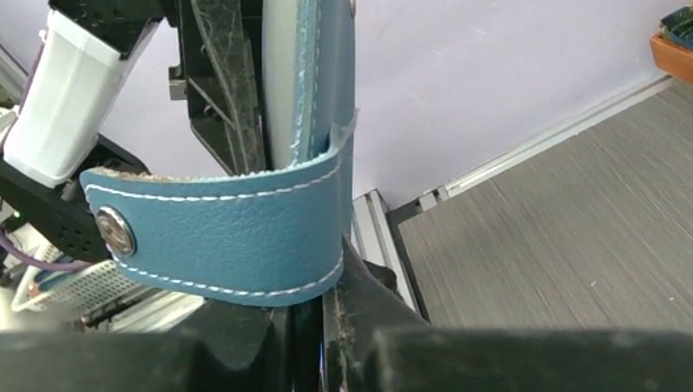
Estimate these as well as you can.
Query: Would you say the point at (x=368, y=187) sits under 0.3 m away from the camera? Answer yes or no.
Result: No.
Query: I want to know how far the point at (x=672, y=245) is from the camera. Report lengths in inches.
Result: Around 22.3 in.
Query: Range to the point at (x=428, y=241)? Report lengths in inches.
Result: Around 28.9 in.
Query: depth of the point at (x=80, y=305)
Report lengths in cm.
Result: Around 98.0 cm.
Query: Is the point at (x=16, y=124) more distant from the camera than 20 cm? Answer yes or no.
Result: Yes.
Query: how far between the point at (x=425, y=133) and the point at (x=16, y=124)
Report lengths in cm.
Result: Around 54.7 cm.
